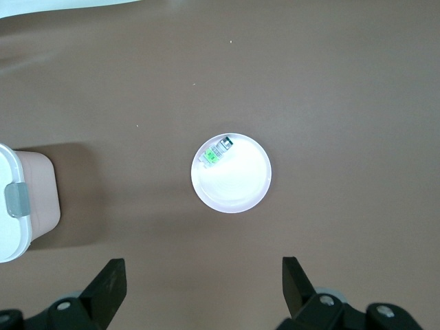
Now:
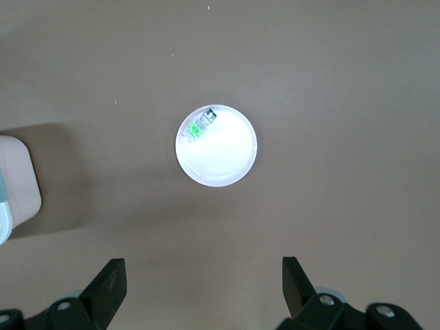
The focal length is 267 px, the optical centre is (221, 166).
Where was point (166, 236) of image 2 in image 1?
[176, 259]
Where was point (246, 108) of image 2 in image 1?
[262, 138]
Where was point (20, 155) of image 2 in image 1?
[46, 171]
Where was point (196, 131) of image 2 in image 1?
[212, 157]
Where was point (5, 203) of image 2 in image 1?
[28, 216]
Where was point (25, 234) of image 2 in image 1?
[43, 246]
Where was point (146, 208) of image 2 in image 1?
[159, 230]
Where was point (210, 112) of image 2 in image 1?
[227, 140]
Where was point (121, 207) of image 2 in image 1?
[134, 226]
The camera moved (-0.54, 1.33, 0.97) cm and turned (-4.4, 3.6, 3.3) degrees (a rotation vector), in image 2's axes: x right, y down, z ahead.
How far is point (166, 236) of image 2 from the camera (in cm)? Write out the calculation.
In image 1: (176, 259)
Lens distortion: small
Without the rotation = (176, 259) rotated by (4.4, -3.6, -3.3) degrees = (165, 240)
Disparity in y = 240 - 236 = 4 px, too small to triangulate
Depth by eye ≈ 64.8 cm
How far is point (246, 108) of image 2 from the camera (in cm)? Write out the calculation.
In image 1: (262, 138)
Lens distortion: small
Without the rotation = (262, 138) rotated by (4.4, -3.6, -3.3) degrees = (243, 116)
Disparity in y = 116 - 108 = 8 px, too small to triangulate
Depth by eye ≈ 60.8 cm
